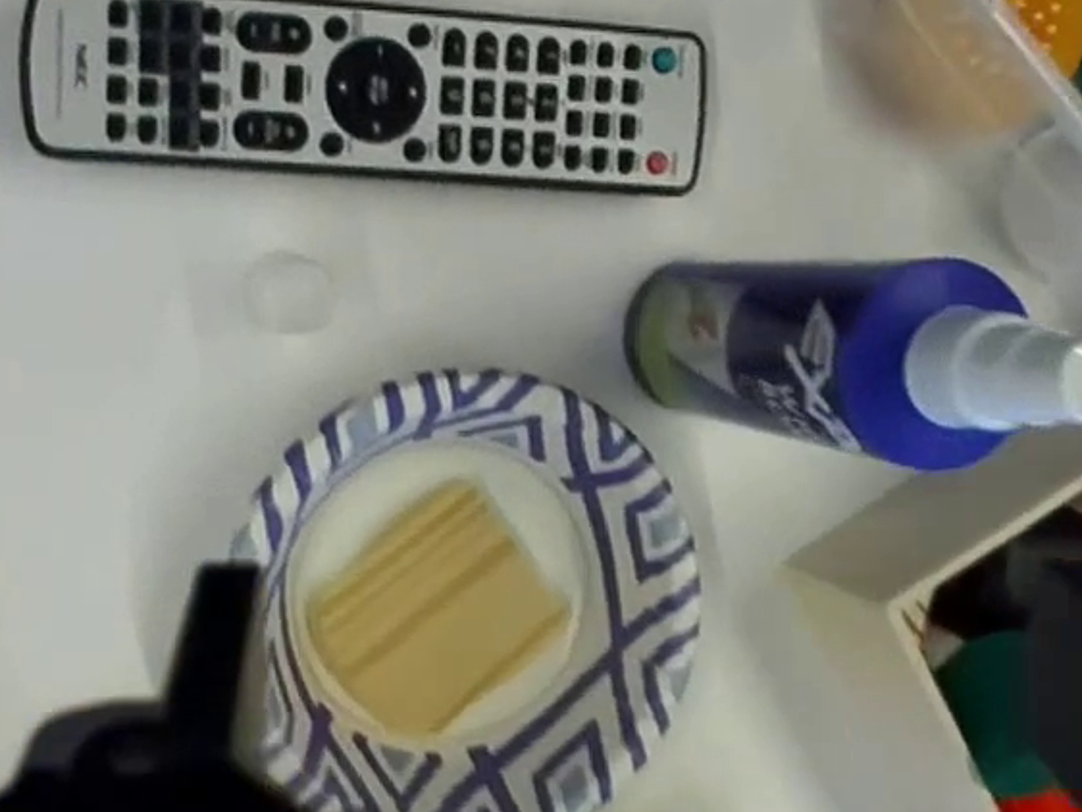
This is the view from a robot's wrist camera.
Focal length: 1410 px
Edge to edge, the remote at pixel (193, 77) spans 1.9 inches.
